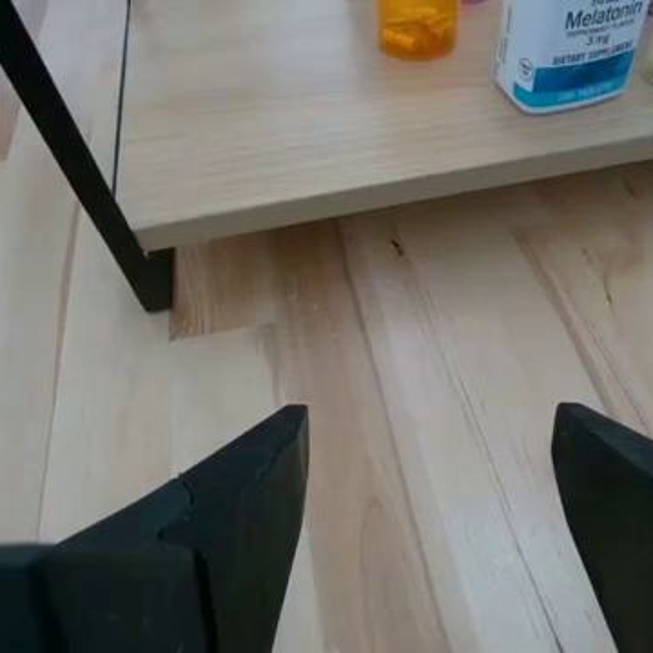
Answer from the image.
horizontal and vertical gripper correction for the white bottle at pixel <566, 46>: 2.2 inches right and 3.0 inches up
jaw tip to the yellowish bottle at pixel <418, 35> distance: 8.8 inches
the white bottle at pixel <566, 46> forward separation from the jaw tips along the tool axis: 5.7 inches
